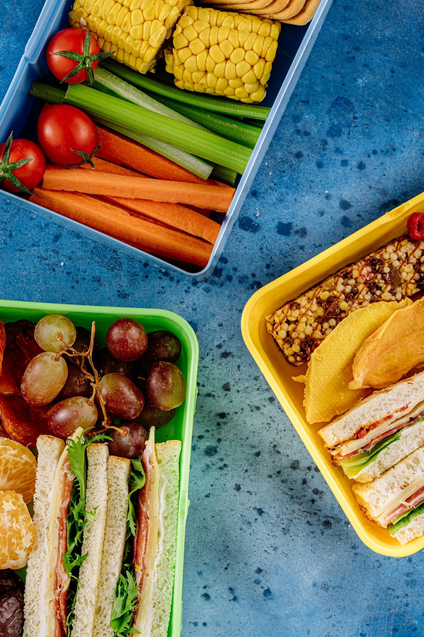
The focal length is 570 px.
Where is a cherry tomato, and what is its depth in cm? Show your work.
Position in the image: (66, 134)
Edge pixels: (43, 107), (88, 155)
Size in pixels = sqrt((88 - 43)^2 + (155 - 107)^2) = 66 px
Real size: about 3.0 cm
Depth = focal length * real size / size in pixels = 570 * 3.0 / 66 = 25.9 cm
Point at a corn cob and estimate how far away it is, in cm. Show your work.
Position in the image: (223, 53)
Edge pixels: (166, 50), (273, 60)
Size in pixels = sqrt((273 - 166)^2 + (60 - 50)^2) = 107 px
Real size: about 4.9 cm
Depth = focal length * real size / size in pixels = 570 * 4.9 / 107 = 26.1 cm
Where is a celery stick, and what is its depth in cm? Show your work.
Position in the image: (159, 127)
Edge pixels: (67, 90), (247, 162)
Size in pixels = sqrt((247 - 67)^2 + (162 - 90)^2) = 194 px
Real size: about 9.3 cm
Depth = focal length * real size / size in pixels = 570 * 9.3 / 194 = 27.3 cm
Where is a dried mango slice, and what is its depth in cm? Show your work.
Position in the image: (340, 362)
Edge pixels: (308, 421), (374, 304)
Size in pixels = sqrt((374 - 308)^2 + (421 - 304)^2) = 134 px
Real size: about 6.2 cm
Depth = focal length * real size / size in pixels = 570 * 6.2 / 134 = 26.4 cm
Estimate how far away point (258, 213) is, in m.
0.294
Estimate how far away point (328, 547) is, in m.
0.301
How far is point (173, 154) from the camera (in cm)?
27.9
